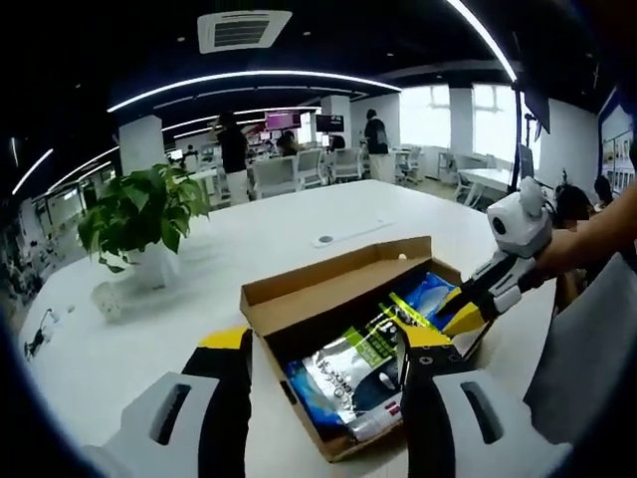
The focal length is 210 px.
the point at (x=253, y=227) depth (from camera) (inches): 28.1
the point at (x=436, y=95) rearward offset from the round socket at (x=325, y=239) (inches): 133.5
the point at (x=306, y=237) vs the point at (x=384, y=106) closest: point at (x=306, y=237)
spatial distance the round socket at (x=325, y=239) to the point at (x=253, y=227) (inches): 11.2
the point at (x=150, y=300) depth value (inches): 14.2
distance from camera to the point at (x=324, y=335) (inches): 9.8
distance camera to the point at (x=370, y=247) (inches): 17.9
